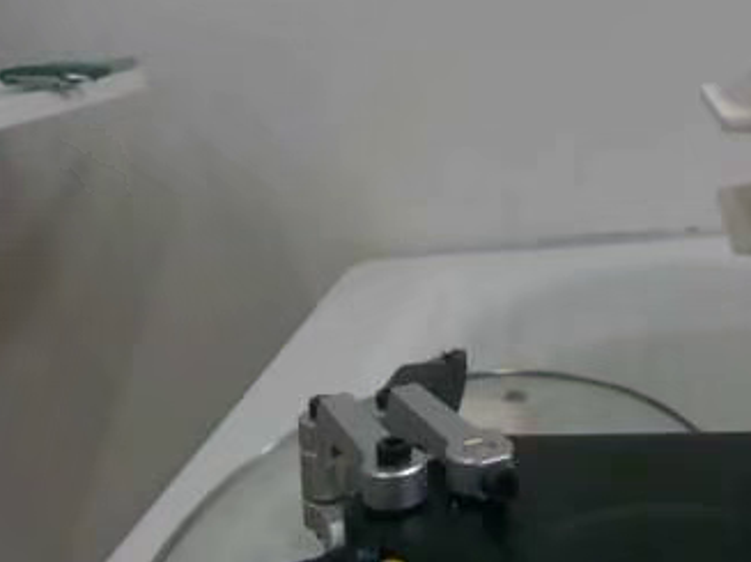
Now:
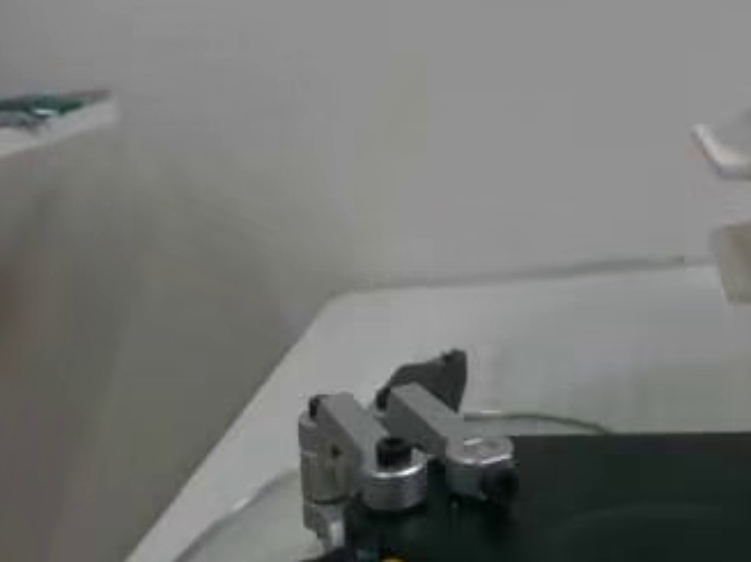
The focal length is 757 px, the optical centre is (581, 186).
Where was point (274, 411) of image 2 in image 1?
[297, 367]
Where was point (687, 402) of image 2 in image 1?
[698, 362]
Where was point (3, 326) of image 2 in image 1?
[36, 290]
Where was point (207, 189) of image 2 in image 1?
[231, 157]
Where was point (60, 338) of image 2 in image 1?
[90, 302]
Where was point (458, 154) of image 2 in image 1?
[475, 124]
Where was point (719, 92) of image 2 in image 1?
[734, 63]
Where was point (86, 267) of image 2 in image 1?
[114, 233]
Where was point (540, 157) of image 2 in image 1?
[556, 126]
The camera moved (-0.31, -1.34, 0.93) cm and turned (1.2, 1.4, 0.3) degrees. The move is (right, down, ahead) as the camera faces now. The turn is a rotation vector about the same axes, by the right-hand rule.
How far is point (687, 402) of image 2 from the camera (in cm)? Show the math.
In image 1: (698, 362)
Lens distortion: small
Without the rotation = (698, 362) rotated by (-1.2, -1.4, -0.3) degrees = (681, 378)
Disparity in y = 378 - 402 = -24 px
Pixels from centre = 378 - 186 = 192 px
Depth = (focal length × move down - pixels from centre × move ahead) / disparity = (757 × (-1.34) - 192 × 0.93) / (-24) = (-1014.38 - 178.56) / (-24) = -1192.94 / (-24) = 49.7 cm
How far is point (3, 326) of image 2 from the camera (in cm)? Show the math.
In image 1: (36, 290)
Lens distortion: too large to triangulate
Depth ≈ 74.2 cm
